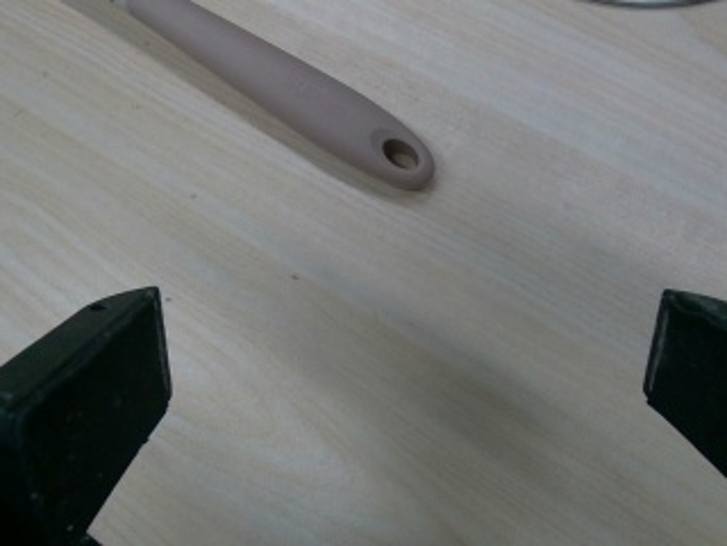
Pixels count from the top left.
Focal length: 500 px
Q: Between pixel 112,203 and pixel 687,381, how far is it (centimetres)?
A: 18.1 cm.
Q: Between pixel 671,219 and pixel 578,203, how far is it (centimetres)?
A: 2.8 cm.
Q: Between pixel 687,169 and pixel 407,417, how far is it (centimetres)?
A: 11.9 cm.
Q: In this picture, how far from the camera is pixel 578,203 (centimetres)?
A: 15.9 cm.
